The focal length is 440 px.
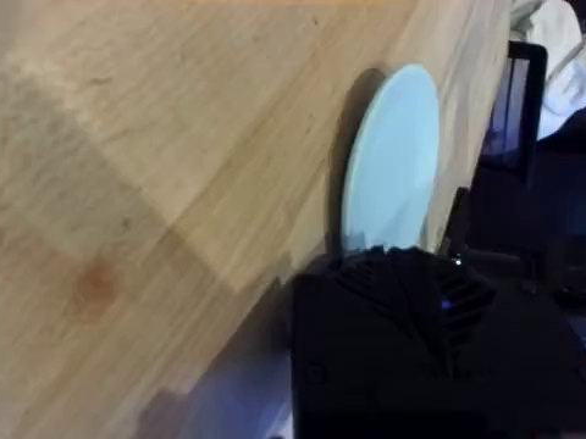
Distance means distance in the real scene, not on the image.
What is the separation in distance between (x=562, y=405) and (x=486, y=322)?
0.133 ft

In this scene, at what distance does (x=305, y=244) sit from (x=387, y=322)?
47 mm

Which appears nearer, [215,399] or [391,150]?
[215,399]

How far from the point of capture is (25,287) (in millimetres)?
76

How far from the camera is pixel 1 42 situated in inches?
2.64

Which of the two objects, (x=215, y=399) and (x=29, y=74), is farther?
(x=215, y=399)

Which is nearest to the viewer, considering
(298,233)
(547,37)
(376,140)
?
(298,233)

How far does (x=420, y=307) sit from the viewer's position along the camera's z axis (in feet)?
0.50

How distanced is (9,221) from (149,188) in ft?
0.10

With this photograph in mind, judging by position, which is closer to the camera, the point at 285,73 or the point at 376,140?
the point at 285,73

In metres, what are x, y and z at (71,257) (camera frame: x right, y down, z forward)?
(-0.042, 0.007, 0.083)

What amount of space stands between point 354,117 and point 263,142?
78 millimetres

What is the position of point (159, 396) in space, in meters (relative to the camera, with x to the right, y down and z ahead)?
(-0.034, 0.045, 0.110)

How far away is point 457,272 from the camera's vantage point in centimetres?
17.0

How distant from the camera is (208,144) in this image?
11.3 centimetres

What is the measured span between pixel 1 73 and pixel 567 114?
166.0cm

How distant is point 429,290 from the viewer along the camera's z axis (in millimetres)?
162

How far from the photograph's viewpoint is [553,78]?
134.8cm

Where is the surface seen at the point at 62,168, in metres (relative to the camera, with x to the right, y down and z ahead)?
(-0.041, -0.009, 0.079)

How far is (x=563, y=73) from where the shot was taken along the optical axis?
1345 millimetres

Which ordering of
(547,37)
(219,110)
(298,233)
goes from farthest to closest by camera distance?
1. (547,37)
2. (298,233)
3. (219,110)

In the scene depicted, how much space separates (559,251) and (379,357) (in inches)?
12.78

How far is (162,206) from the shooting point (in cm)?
10.2
